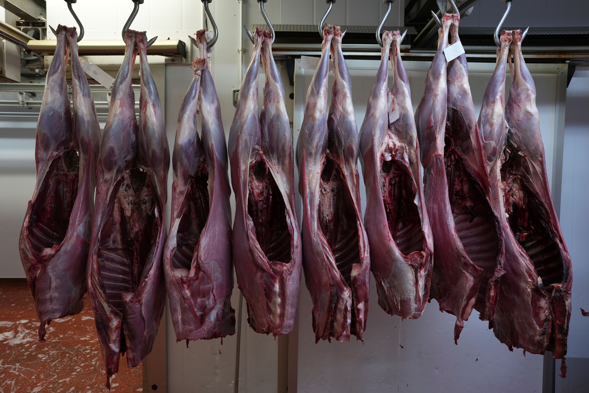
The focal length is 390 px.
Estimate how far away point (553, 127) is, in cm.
216.6
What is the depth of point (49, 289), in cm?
143.3
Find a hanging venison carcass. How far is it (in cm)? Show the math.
Location: (129, 218)
Endpoints: (108, 386), (138, 33)
Apparent size = sqrt((138 - 108)^2 + (386 - 33)^2) = 354 px
Real size ≈ 138.0 cm
Distance from the camera = focal length * real size / apparent size = 390 * 138.0 / 354 = 152.0 cm
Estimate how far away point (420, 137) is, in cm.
155.0
